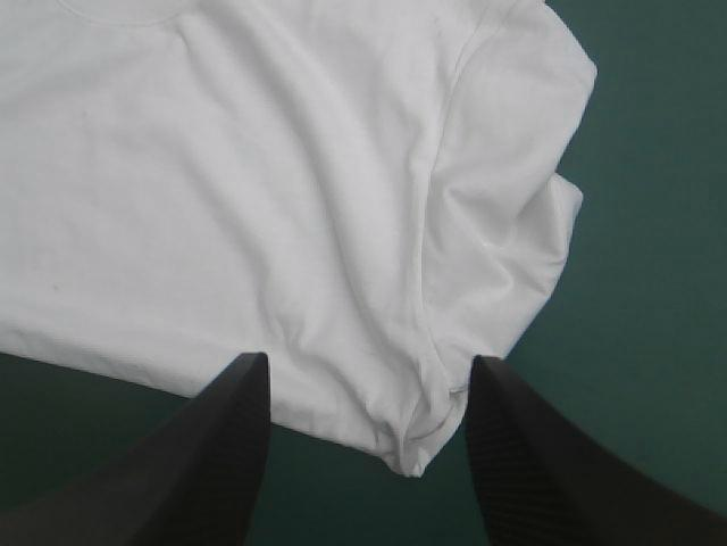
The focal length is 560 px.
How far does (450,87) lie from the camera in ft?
1.056

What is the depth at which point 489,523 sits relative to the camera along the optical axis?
0.106 meters

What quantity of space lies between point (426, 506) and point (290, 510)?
75mm

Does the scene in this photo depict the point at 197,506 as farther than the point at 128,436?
No

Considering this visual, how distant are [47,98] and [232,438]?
0.348 meters

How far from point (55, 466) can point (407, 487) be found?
20.9 cm

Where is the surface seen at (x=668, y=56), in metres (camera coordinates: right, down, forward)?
(0.165, -0.102, 0.305)

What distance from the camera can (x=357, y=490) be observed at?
1.013 ft

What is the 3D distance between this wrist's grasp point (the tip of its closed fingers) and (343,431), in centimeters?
19.9

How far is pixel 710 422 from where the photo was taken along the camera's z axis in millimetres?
283

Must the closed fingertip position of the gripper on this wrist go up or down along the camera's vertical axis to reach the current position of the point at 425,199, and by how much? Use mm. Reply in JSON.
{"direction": "up", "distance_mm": 58}

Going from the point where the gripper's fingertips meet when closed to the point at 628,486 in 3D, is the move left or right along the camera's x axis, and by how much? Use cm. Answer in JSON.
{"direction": "right", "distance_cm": 3.3}

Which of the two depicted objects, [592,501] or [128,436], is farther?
[128,436]

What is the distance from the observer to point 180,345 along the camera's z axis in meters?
0.328

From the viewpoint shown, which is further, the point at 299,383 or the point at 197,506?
the point at 299,383

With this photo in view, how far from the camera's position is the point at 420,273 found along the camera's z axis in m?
0.311

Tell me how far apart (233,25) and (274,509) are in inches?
11.23

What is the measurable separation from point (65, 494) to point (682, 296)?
0.982 feet

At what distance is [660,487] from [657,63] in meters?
0.292

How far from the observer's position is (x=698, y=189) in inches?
11.63

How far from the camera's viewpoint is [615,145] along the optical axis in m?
0.305

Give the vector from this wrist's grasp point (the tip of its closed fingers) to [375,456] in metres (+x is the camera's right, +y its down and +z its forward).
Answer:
(0.006, 0.083, 0.186)

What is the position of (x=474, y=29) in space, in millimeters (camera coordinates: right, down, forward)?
(64, -125, 324)

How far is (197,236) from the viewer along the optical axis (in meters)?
0.338

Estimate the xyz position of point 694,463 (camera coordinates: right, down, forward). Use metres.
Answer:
(0.166, 0.108, 0.282)
